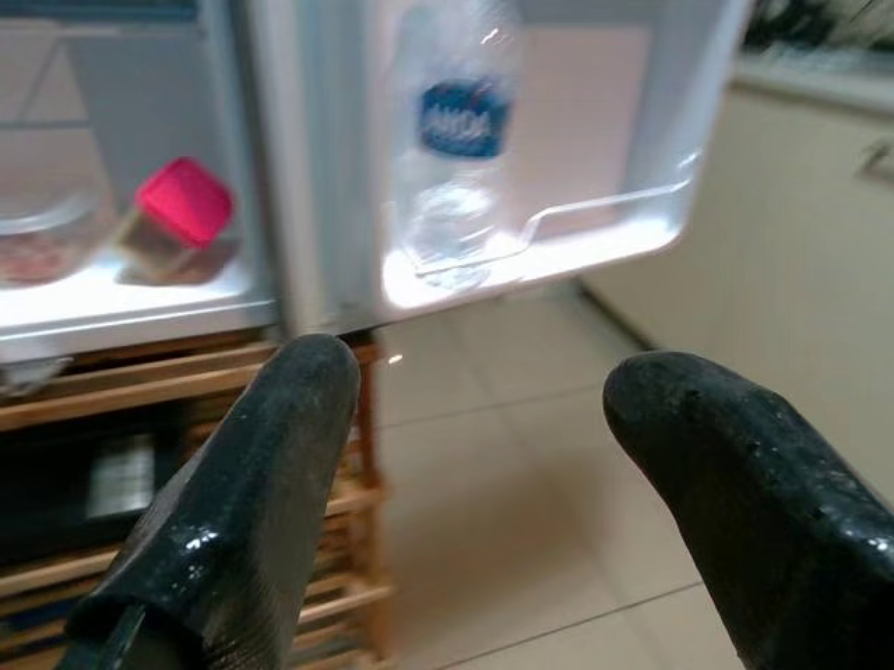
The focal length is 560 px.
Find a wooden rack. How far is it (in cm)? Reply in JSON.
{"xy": [203, 373], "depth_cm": 42.0}
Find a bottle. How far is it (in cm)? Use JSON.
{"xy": [470, 52], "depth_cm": 29.7}
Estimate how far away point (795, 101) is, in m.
1.024
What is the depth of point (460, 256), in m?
0.365
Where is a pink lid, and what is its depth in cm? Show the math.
Pixel: (182, 196)
Endpoints: (156, 175), (221, 229)
Size in pixels = √((221 - 156)² + (229 - 175)²) = 85 px
True size ≈ 6.2 cm
Depth = focal length · true size / size in pixels = 560 · 6.2 / 85 = 40.8 cm
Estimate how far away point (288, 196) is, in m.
0.361
